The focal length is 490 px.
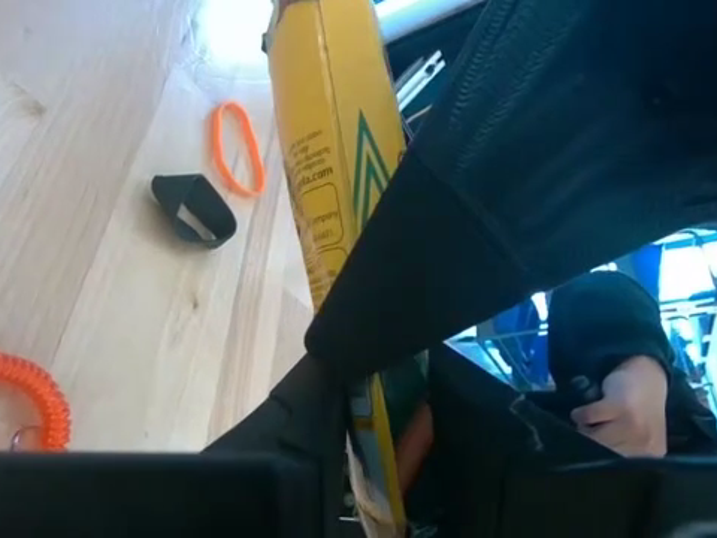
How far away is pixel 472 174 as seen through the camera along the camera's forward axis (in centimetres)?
6.6

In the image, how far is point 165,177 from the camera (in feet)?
0.837

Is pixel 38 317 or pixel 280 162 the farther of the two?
pixel 280 162

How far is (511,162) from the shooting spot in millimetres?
65

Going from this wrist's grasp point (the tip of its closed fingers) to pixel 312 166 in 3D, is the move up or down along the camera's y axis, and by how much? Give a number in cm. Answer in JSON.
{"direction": "up", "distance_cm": 3.9}

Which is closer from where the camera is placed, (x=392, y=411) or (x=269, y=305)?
(x=392, y=411)

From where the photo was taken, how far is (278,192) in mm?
377

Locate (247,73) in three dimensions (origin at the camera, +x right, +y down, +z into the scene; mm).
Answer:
(-87, -151, 372)

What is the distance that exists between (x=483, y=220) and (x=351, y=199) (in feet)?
0.089

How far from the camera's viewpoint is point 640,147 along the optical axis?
2.45 inches

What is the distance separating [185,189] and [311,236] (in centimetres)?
19.1

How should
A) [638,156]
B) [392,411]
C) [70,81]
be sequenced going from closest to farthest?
[638,156], [392,411], [70,81]

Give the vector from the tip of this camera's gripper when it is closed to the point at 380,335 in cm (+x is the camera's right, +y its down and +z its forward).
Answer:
(-0.1, -1.0, -3.4)

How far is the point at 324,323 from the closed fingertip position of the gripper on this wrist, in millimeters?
34

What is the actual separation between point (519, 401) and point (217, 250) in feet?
0.817

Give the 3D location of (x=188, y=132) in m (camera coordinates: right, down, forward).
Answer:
(-0.105, -0.084, 0.294)

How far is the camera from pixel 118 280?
22.5 cm

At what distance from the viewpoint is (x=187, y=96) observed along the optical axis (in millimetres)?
300

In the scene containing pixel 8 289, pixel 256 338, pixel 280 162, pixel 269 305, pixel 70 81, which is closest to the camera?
pixel 8 289

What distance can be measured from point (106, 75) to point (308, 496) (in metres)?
0.267

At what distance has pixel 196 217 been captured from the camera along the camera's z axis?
0.896 ft

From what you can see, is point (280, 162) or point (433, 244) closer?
point (433, 244)

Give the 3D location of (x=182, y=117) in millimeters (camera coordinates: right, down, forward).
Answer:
(-108, -93, 293)

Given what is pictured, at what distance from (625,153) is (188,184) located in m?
0.236

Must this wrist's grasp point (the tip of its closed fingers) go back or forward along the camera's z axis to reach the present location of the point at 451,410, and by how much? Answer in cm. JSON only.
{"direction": "back", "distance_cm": 3.4}

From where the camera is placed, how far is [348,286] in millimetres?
77
